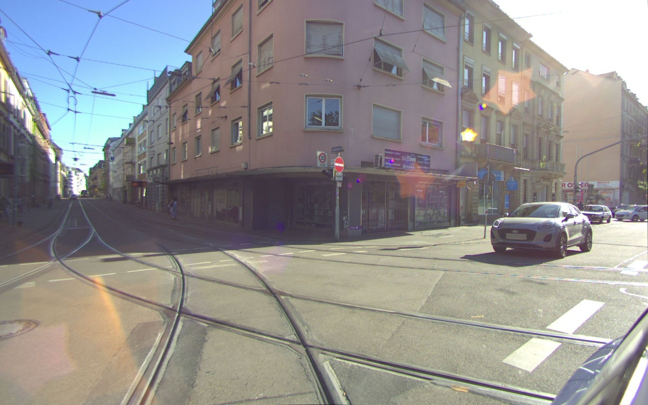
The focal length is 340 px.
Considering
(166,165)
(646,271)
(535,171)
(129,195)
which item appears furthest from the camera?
(129,195)

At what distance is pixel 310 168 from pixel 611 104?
5834cm

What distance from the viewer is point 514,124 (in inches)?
1025

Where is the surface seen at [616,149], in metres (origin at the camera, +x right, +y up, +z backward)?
(44.16, 7.04, -49.93)

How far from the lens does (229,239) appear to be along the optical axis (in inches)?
471

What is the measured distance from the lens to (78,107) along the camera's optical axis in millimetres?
16132

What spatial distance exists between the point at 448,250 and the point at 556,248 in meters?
2.67

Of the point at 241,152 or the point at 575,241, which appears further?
the point at 241,152

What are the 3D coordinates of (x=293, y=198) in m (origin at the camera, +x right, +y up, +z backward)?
(-1.44, 0.02, -18.55)

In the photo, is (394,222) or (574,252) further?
(394,222)

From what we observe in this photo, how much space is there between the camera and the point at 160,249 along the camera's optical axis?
9693 mm

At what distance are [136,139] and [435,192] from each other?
4732 cm

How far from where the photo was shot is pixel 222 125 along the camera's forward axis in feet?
69.3

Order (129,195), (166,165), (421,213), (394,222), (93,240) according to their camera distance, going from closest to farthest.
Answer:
(93,240) < (394,222) < (421,213) < (166,165) < (129,195)

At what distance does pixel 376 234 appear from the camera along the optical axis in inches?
584

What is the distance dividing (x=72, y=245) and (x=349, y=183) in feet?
34.1

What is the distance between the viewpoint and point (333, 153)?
48.4 ft

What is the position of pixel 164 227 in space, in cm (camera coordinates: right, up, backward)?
(-767, -140, -1660)

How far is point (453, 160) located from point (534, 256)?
12.8 metres

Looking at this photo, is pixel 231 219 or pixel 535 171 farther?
pixel 535 171

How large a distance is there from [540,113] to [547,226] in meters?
24.4

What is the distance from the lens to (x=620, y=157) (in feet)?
163

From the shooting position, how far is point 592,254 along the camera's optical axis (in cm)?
891
